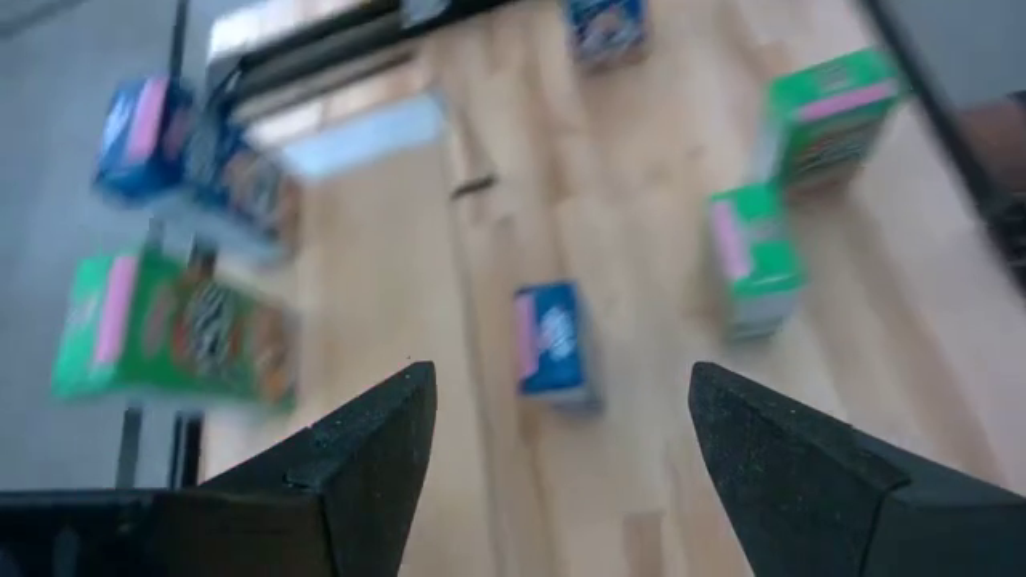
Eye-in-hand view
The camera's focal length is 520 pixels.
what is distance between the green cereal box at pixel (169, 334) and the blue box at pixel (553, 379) 21.0 centimeters
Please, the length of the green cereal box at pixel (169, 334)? 12.3 centimeters
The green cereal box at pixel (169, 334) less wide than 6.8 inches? yes
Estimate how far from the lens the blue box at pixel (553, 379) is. 32.0 centimeters
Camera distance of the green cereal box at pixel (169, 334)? 26.2 centimeters
